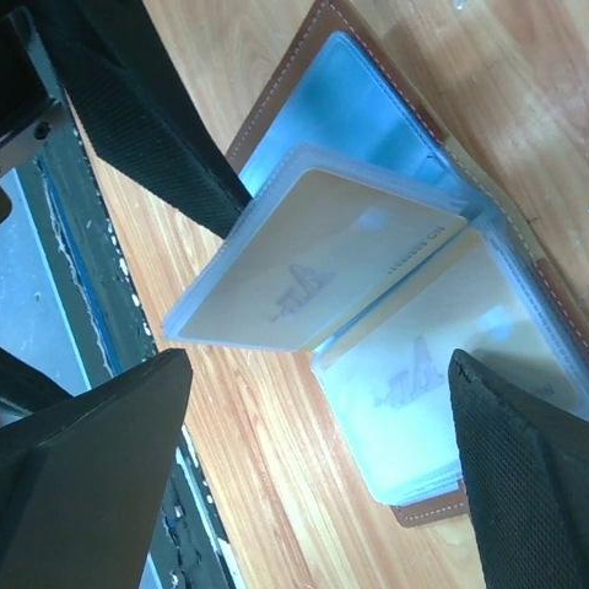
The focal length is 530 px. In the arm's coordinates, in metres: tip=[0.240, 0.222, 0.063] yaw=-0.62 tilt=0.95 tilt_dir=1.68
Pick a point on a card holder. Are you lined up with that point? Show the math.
Card holder: at (340, 103)
Where the gripper would land if lowered vertically: (382, 336)
Gap right in the picture: about -0.012 m
Gap up in the picture: about 0.072 m
Picture right, in the arm's axes = (cos(yaw), sin(yaw)) = (cos(-0.62), sin(-0.62)) = (0.814, -0.581)
Picture up, in the arm's axes = (-sin(yaw), cos(yaw)) = (0.581, 0.814)
Move = gap right * picture right + gap up * picture up = -0.012 * (0.814, -0.581) + 0.072 * (0.581, 0.814) = (0.032, 0.066) m
Goal = tip + move = (0.240, 0.222) + (0.032, 0.066) = (0.272, 0.288) m
Distance to move = sqrt(0.032^2 + 0.066^2) = 0.073 m
Lined up (within 0.02 m)? 0.073 >= 0.02, so no
